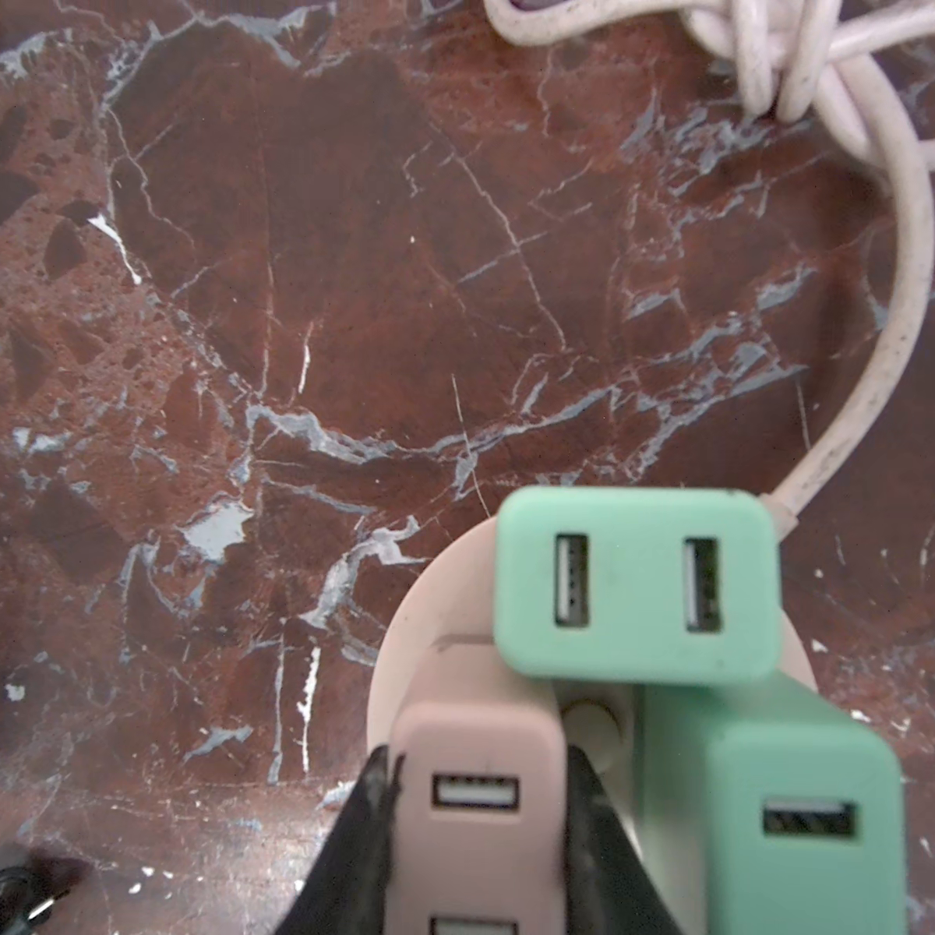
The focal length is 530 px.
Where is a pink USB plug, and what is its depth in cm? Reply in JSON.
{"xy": [475, 735], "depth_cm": 7.5}
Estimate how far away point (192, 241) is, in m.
0.165
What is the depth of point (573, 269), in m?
0.153
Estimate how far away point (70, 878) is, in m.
0.155
